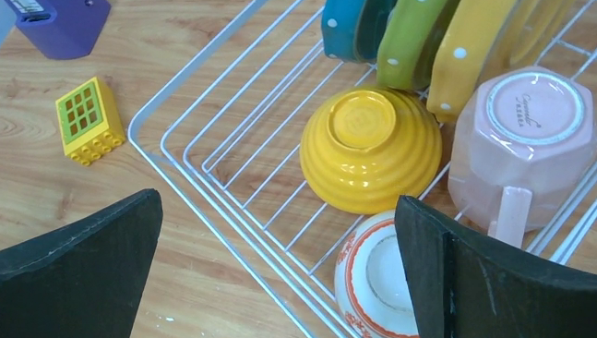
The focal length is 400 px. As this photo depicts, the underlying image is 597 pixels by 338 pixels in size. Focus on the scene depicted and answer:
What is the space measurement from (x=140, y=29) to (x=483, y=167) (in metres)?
0.515

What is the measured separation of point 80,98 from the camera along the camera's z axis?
19.30 inches

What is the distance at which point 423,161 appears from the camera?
32.2 cm

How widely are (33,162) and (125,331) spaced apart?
0.501 metres

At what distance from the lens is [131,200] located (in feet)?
0.422

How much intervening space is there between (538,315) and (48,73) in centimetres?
69.1

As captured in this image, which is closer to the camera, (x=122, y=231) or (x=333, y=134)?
(x=122, y=231)

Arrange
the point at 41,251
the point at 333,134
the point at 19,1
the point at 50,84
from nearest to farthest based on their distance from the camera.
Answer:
1. the point at 41,251
2. the point at 333,134
3. the point at 19,1
4. the point at 50,84

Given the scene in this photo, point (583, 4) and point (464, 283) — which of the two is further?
point (583, 4)

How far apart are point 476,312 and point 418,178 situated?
0.247 meters

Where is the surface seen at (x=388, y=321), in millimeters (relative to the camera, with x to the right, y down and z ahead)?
(58, 98, 259)

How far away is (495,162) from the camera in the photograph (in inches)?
8.92

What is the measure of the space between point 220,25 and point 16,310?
1.640 ft

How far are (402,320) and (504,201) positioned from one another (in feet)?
0.318

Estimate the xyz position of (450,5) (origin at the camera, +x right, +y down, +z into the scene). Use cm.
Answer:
(9.6, -10.3, 24.5)

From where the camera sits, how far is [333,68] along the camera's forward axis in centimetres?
43.8

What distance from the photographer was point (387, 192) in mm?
321

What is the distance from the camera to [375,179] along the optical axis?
0.316m

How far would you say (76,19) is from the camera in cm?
55.3

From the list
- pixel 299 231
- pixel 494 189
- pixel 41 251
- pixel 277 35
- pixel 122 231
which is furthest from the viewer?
pixel 277 35

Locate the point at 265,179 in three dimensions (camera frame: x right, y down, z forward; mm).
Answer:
(-34, 10, 403)

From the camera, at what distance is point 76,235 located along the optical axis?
98 millimetres

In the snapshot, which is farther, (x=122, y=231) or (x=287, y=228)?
(x=287, y=228)
